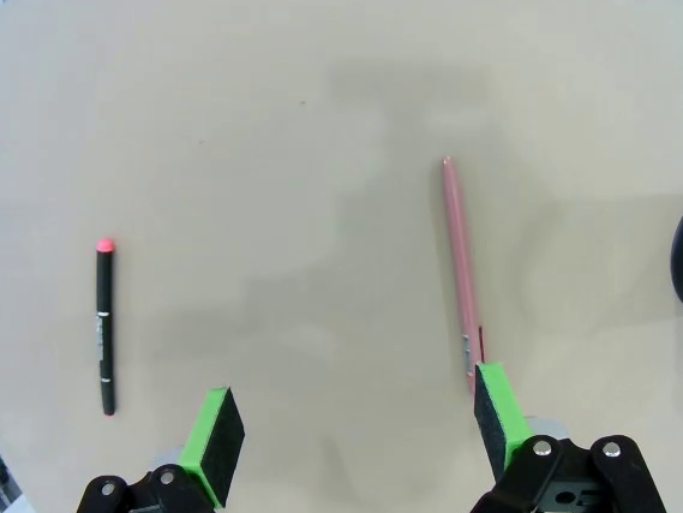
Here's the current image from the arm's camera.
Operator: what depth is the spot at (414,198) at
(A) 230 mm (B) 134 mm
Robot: (A)
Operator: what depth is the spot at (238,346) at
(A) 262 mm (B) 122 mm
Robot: (A)
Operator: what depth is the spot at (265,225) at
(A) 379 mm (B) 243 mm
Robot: (B)
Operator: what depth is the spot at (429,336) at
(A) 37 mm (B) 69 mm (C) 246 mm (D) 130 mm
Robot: (C)
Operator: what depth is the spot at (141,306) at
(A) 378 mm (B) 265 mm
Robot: (B)
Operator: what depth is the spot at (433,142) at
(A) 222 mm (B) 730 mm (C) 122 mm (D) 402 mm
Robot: (A)
